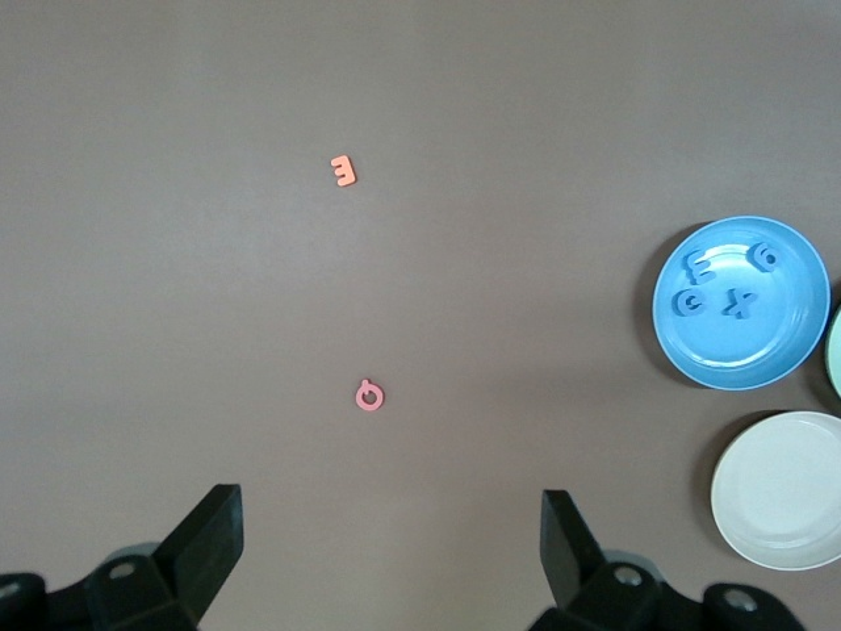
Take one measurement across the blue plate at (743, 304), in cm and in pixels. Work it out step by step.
Actual span: about 19.8 cm
Edge pixels: (720, 219), (761, 385)
Apparent span = sqrt((761 - 720)^2 + (385 - 219)^2) = 171 px
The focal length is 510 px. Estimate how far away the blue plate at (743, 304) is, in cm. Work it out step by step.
Distance from the camera = focal length * actual span / apparent span = 510 * 19.8 / 171 = 59.1 cm
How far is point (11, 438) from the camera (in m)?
0.64
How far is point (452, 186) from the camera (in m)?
0.59
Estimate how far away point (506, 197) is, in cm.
58.9
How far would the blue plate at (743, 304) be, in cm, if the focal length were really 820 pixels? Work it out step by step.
Distance from the camera = focal length * actual span / apparent span = 820 * 19.8 / 171 = 94.9 cm
